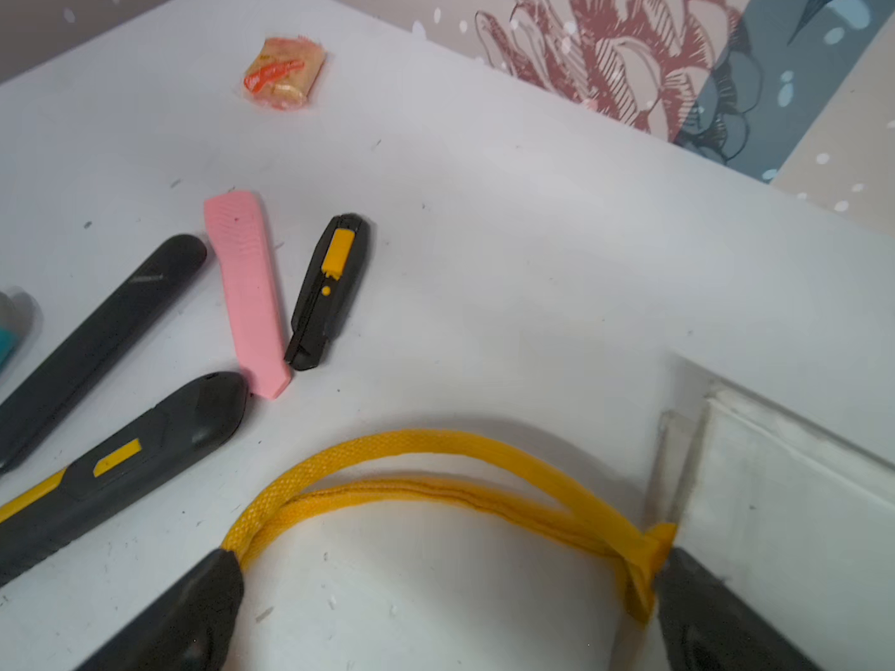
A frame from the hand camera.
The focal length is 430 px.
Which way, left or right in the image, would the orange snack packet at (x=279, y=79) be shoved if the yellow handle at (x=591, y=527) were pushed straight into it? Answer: Left.
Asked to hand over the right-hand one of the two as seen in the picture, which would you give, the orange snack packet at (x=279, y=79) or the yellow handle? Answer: The yellow handle.
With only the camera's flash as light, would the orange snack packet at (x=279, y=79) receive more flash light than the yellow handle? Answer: No.
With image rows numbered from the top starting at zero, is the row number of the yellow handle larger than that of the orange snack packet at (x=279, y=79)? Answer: Yes.
